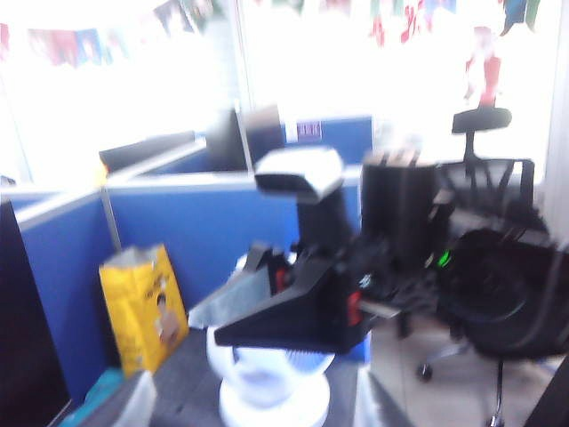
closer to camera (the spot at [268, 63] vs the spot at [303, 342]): spot at [303, 342]
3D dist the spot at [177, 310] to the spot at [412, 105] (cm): 145.8
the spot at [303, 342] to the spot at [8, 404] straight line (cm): 52.8
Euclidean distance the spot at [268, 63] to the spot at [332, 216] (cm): 183.8
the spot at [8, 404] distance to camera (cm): 55.5
